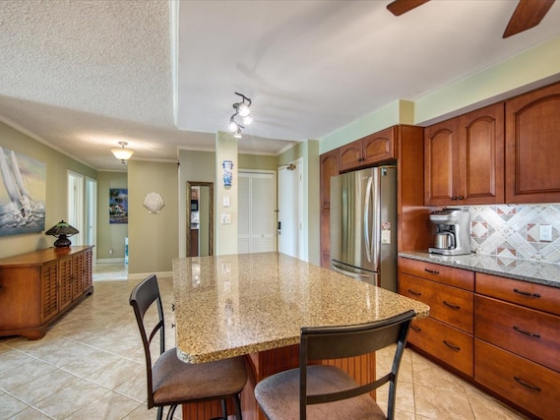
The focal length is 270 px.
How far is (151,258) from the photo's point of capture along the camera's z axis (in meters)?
5.21

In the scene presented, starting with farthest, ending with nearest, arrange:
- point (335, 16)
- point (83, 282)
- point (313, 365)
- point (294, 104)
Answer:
point (83, 282), point (294, 104), point (335, 16), point (313, 365)

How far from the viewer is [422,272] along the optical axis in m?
2.29

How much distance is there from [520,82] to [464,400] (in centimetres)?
215

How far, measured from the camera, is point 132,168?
5.16m

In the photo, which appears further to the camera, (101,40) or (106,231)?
(106,231)

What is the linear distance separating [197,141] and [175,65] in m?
2.31

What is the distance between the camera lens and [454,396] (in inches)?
73.0

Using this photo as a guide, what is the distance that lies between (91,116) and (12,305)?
2141mm

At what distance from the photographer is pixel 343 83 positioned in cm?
217

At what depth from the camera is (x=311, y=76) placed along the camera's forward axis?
2.04 m

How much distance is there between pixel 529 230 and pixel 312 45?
211 centimetres

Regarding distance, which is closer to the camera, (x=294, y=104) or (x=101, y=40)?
(x=101, y=40)

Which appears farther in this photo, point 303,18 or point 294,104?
point 294,104

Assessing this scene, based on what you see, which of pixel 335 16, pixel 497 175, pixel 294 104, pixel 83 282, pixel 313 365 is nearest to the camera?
pixel 313 365

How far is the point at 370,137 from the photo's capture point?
2855mm

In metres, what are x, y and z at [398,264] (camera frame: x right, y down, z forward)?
(1.10, 0.50, 2.54)

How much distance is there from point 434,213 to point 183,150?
3.86m

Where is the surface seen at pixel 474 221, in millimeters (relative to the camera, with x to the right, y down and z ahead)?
(1743, 106, 2473)

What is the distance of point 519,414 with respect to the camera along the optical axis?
169 centimetres

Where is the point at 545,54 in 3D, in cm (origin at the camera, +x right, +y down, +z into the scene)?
(166, -97, 174)

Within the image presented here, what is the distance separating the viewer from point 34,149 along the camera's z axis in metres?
3.63

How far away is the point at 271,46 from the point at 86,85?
175cm
